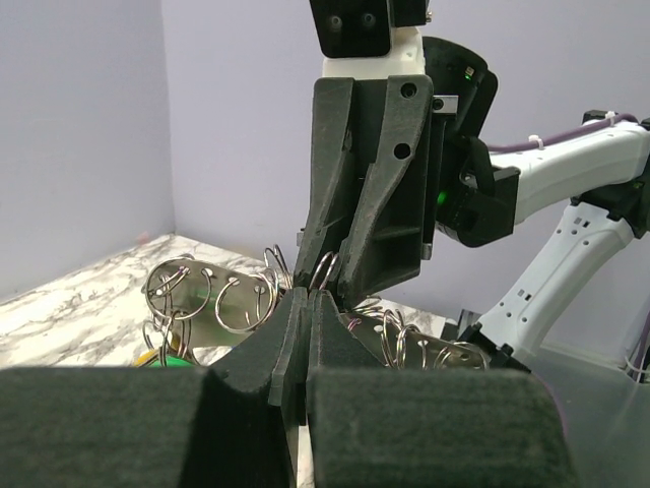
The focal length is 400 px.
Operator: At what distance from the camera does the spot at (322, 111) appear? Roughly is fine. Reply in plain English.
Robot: Roughly 203 millimeters from the viewpoint.
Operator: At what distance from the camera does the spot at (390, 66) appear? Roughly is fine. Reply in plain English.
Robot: Roughly 210 millimeters from the viewpoint.
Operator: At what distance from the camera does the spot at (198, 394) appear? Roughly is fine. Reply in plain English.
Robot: Roughly 38 millimeters from the viewpoint.
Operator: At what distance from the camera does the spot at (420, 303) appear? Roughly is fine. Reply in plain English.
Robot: Roughly 835 millimeters from the viewpoint.
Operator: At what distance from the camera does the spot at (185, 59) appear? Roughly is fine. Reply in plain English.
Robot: Roughly 861 millimeters from the viewpoint.
